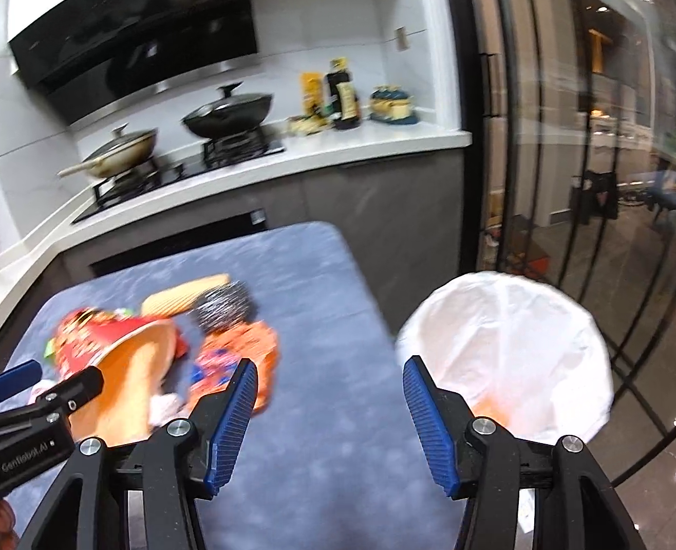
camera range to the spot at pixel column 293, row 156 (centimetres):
81.1
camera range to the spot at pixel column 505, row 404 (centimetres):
44.3
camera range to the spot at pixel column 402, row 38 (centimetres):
95.4
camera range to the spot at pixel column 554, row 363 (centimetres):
35.4
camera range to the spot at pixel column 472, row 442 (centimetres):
7.0
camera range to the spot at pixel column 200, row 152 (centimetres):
117.4
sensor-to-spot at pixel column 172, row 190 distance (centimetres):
75.2
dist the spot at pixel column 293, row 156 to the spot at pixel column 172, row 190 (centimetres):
33.9
